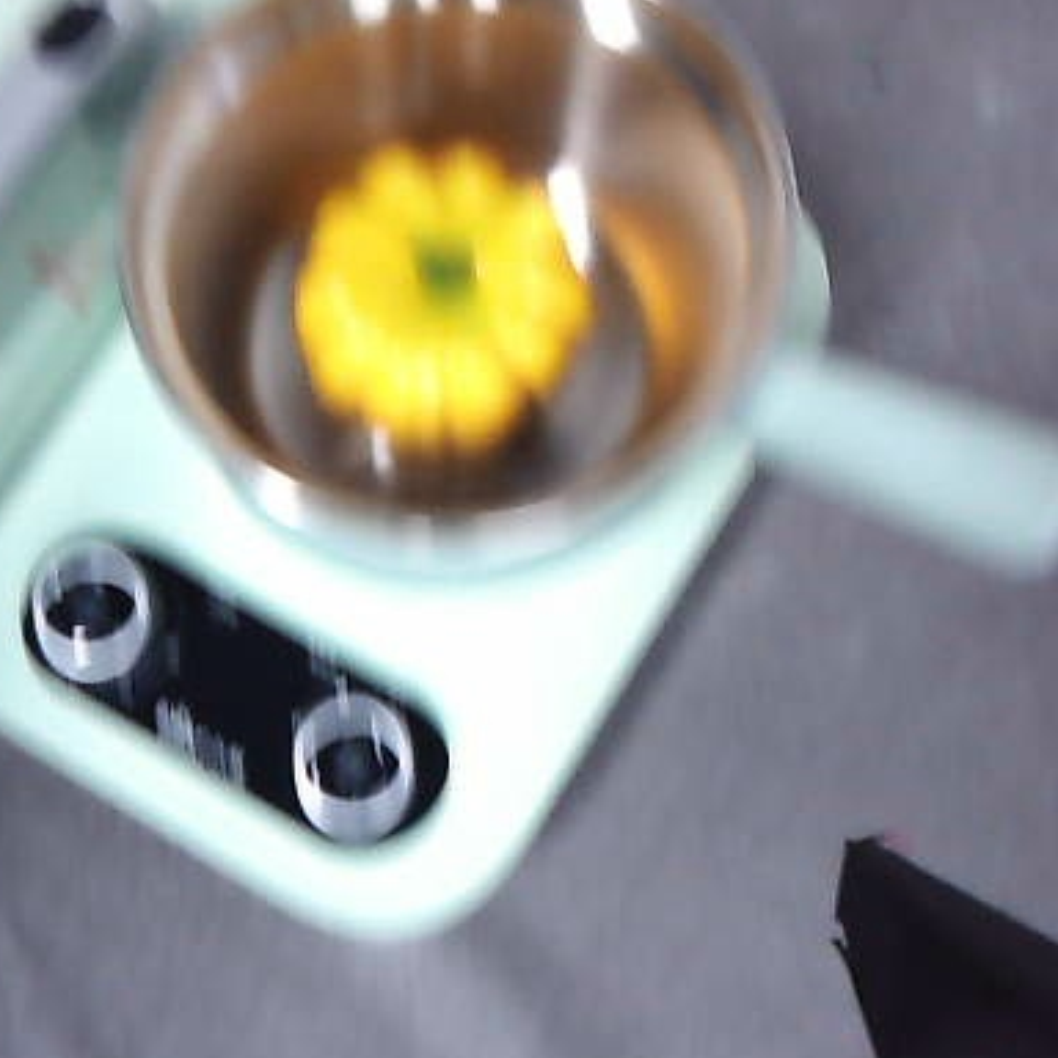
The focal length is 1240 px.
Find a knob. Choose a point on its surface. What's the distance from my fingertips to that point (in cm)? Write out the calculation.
Where the fingertips would meet: pixel (387, 886), depth ≈ 12.3 cm
Knob: pixel (351, 742), depth ≈ 33.7 cm
Forward = object depth - fingertip depth = 33.7 - 12.3 = 21.4 cm
Right of the fingertips ≈ -0.8 cm
Down from the fingertips ≈ 1.2 cm
Distance = √(forward² + right² + down²) = √(21.4² + (-0.8)² + 1.2²) = 21.4 cm
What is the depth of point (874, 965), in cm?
11.3
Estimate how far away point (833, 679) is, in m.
0.41
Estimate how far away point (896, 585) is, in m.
0.41
